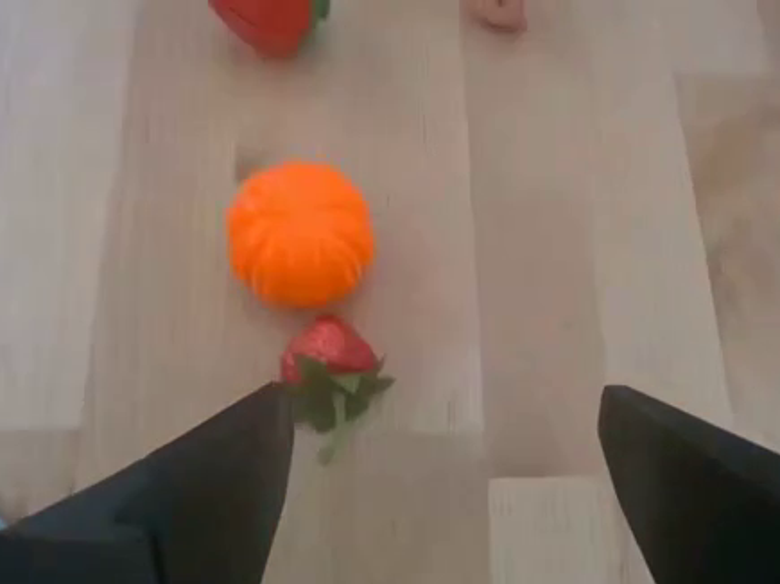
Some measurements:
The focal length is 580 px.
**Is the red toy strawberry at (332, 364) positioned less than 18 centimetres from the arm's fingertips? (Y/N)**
Y

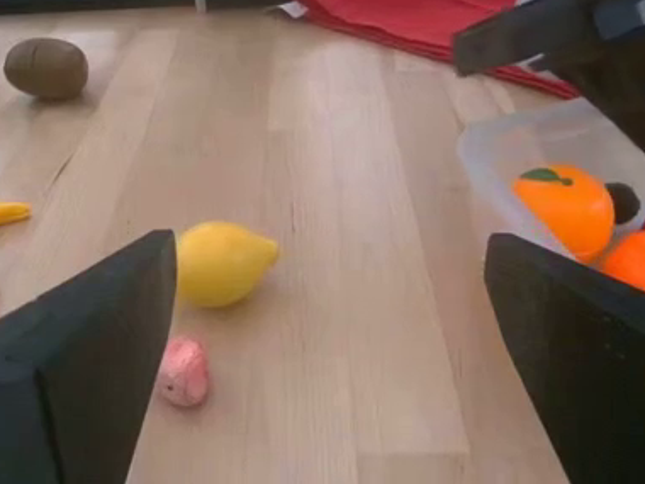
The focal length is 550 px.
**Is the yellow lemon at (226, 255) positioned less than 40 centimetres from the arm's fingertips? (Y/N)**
Y

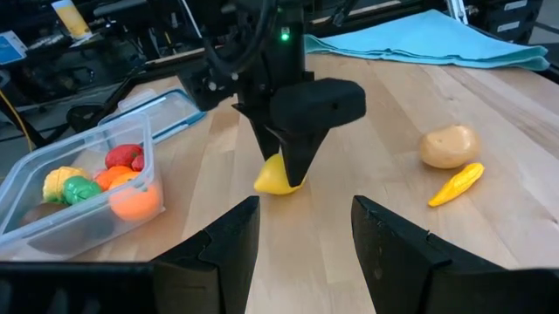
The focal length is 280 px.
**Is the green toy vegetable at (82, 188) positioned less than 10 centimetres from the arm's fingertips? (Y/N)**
N

